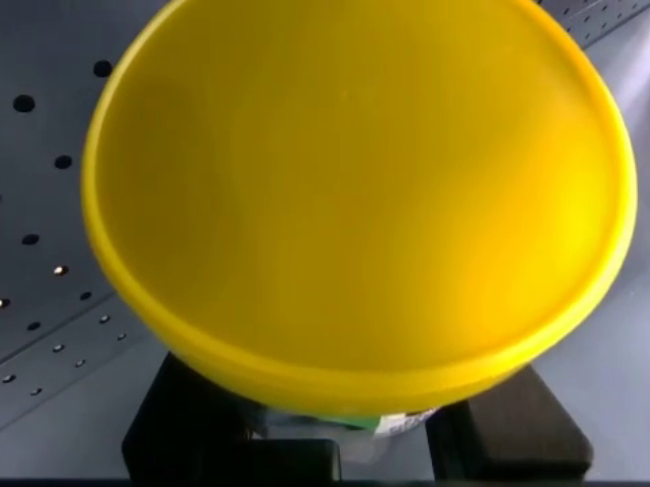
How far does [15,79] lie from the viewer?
137mm

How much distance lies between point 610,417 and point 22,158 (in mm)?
299

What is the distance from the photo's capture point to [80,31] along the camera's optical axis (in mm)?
140

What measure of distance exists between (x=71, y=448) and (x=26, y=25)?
212 mm

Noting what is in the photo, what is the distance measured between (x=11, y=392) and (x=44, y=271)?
0.288 ft

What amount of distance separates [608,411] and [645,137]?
0.237m

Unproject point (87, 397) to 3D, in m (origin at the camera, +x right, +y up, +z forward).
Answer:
(-0.138, -0.089, 0.247)

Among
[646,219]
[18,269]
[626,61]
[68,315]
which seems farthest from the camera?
[626,61]

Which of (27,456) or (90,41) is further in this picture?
(27,456)

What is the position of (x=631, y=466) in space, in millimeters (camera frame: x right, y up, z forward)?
(151, -110, 227)

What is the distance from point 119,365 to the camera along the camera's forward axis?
0.257 m

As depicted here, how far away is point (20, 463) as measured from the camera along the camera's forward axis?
0.227 m

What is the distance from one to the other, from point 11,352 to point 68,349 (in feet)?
0.091

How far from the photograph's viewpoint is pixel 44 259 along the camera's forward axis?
0.189 m

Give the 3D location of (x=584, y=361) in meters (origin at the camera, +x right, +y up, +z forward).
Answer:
(0.146, -0.067, 0.258)

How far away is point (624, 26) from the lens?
457 mm

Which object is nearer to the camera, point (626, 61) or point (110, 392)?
point (110, 392)

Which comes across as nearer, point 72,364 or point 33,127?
point 33,127

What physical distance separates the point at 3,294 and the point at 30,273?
0.015 metres

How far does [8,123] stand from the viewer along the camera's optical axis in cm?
14.5

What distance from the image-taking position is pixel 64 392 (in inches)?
9.73

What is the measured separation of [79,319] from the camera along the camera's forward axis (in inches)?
8.90

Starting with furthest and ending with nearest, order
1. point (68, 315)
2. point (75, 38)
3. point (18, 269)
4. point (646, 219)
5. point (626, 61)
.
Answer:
point (626, 61) → point (646, 219) → point (68, 315) → point (18, 269) → point (75, 38)
